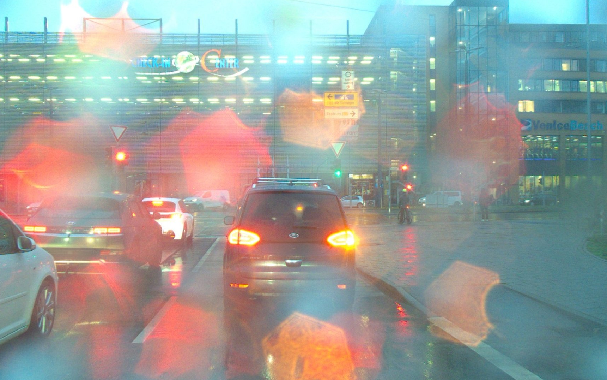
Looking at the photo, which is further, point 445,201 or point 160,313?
point 445,201

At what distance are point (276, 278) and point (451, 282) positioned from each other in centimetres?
424

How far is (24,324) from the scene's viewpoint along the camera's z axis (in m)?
5.48

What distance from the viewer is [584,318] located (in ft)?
24.4

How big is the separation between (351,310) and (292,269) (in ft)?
3.25

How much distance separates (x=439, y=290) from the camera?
9356mm

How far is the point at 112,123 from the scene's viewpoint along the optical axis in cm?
2504

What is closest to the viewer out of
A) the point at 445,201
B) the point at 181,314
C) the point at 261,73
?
the point at 181,314

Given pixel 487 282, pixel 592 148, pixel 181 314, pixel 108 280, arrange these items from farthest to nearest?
pixel 592 148
pixel 487 282
pixel 108 280
pixel 181 314

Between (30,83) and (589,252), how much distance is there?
81.3 m

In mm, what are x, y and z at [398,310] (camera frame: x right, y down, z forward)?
(1178, 1427, 7061)

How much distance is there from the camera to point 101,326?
9.18 meters

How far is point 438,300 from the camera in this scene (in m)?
8.62

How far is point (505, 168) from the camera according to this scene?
77506 mm

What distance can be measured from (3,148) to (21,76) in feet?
32.8

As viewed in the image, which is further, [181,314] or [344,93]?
[344,93]

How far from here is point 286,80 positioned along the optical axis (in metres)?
26.7

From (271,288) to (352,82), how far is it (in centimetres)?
2085

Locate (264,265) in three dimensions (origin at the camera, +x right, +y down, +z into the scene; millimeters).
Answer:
(-490, 895, 7096)

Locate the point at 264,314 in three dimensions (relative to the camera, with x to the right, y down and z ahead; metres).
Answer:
(-0.48, 1.46, 7.01)

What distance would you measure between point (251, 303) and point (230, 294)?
0.29m

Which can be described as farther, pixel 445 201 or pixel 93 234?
pixel 445 201

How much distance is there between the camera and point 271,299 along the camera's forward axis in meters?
7.07
